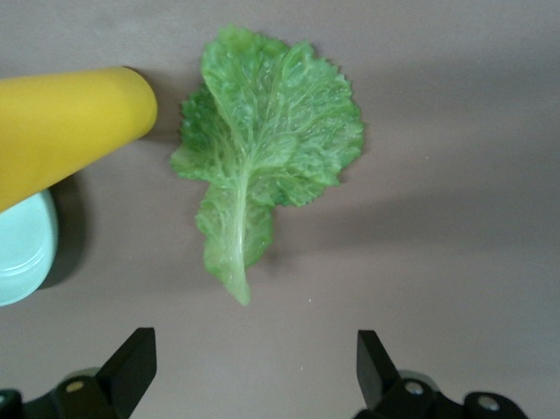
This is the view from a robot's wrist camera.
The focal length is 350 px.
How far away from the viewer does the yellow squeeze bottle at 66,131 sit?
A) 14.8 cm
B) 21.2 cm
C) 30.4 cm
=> A)
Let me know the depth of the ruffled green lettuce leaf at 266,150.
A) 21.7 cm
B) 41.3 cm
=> A)
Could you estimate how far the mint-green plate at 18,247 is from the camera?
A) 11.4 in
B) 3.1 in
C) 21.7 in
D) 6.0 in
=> A)
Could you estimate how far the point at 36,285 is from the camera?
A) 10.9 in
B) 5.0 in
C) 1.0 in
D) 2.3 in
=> A)
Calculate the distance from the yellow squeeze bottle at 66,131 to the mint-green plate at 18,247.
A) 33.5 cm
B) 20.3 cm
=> B)
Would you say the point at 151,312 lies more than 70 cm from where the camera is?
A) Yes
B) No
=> B)
